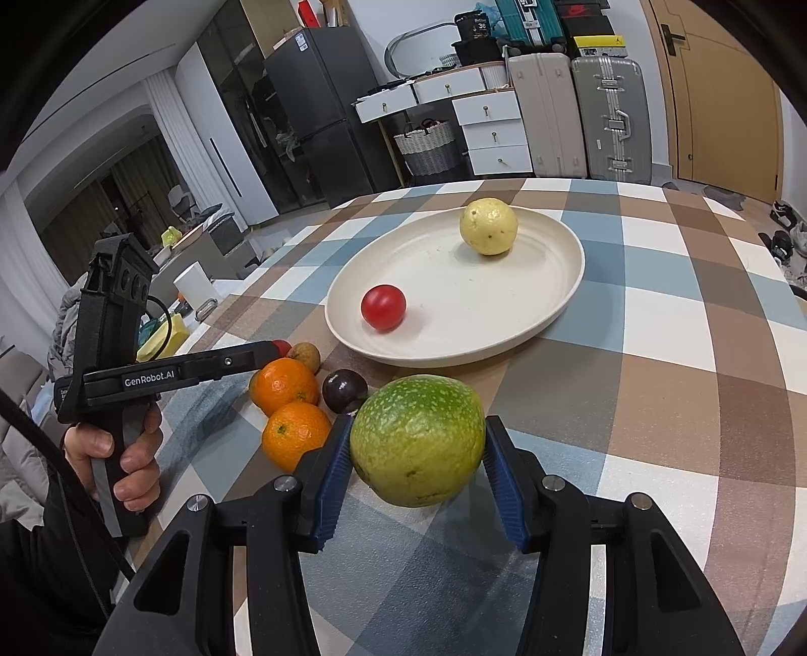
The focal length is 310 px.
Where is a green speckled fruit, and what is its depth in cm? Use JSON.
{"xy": [418, 433], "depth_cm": 9.6}
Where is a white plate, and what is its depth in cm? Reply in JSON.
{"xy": [472, 306], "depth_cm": 22.6}
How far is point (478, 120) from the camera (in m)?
1.60
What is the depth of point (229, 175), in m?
2.98
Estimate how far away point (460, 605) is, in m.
0.10
